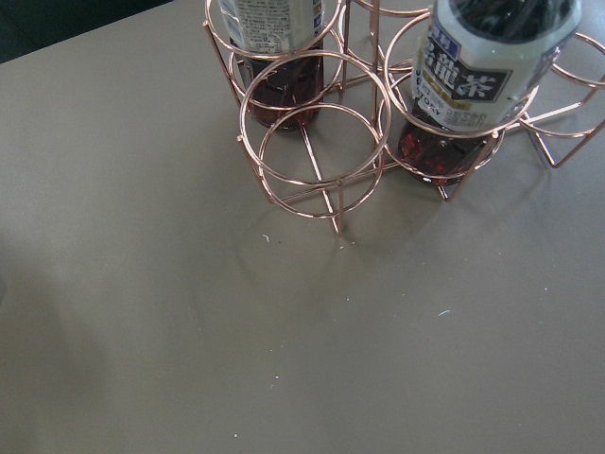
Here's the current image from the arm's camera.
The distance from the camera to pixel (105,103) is 15.7 inches.
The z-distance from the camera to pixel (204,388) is 12.7 inches.
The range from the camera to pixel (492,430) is 11.7 inches.
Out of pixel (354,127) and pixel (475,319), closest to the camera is pixel (475,319).
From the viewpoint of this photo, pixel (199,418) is 12.5 inches away.
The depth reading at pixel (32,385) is 13.2 inches.
